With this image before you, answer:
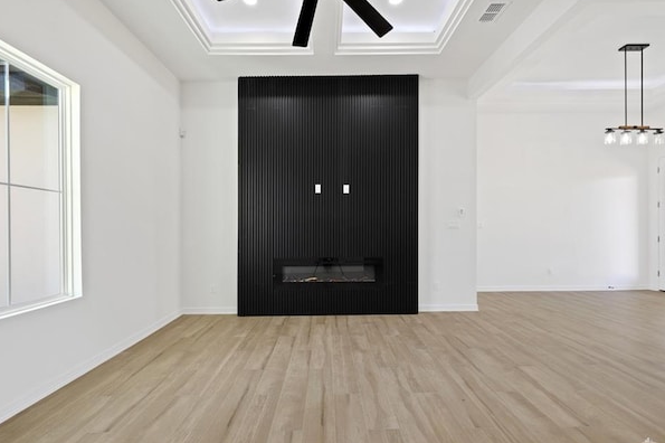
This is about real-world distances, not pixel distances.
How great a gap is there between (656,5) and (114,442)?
5011 mm

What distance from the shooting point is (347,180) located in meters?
4.56

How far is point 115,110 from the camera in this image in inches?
125

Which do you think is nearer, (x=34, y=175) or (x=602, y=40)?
(x=34, y=175)

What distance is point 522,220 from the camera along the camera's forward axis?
624cm

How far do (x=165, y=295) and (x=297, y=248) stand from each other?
1745mm

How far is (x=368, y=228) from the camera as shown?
457 centimetres

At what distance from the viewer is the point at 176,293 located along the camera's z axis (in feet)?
14.4

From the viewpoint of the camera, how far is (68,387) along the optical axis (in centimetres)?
242

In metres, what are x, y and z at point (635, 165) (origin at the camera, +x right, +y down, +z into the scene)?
(5.71, -1.06, 6.43)

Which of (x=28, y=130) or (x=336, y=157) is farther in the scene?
(x=336, y=157)

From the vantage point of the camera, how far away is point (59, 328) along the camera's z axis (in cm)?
244

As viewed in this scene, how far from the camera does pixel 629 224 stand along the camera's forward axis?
6364 millimetres

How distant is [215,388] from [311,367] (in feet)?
2.52

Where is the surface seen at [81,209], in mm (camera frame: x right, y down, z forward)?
(-2071, -95, 2713)

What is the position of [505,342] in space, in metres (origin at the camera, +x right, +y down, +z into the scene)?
(1.75, 1.23, 3.39)

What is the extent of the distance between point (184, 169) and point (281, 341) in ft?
9.04

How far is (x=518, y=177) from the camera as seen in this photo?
20.5 feet

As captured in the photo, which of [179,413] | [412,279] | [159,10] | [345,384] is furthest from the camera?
[412,279]

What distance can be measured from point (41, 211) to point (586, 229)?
312 inches

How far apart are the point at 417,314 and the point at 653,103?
5.76m

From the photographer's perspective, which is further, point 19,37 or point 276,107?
point 276,107

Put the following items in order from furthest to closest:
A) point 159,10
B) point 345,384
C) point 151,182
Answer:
point 151,182 > point 159,10 > point 345,384
